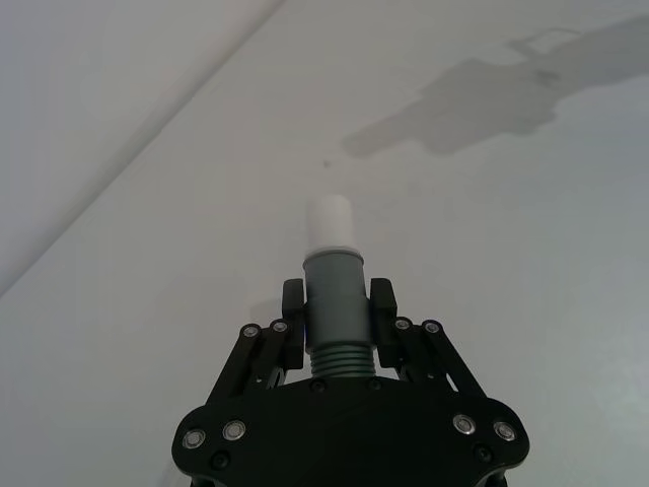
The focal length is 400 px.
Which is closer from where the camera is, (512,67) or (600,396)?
(600,396)

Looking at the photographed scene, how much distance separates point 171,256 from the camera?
0.294m

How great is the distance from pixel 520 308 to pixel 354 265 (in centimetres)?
12.8

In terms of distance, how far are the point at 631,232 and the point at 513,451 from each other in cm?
23.1

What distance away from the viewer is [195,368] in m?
0.245

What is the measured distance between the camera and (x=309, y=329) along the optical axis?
14.6cm

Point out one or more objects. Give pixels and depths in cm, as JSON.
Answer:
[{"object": "grey collar", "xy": [336, 293], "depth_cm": 15.0}, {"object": "white plug", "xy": [330, 222], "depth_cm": 17.4}]

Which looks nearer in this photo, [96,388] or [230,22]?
[96,388]

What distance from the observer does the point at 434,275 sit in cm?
24.7

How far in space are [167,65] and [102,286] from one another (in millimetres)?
212

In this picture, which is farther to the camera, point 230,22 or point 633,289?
point 230,22

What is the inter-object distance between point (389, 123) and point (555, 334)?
0.663ft

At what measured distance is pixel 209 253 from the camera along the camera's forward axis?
0.291 metres

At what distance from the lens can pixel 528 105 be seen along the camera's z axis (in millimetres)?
333

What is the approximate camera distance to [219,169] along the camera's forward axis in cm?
33.6

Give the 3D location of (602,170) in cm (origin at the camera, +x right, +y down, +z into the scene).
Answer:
(20.3, -5.4, 28.8)

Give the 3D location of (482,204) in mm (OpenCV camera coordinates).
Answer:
(109, -28, 274)

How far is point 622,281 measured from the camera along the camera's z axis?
0.233 metres
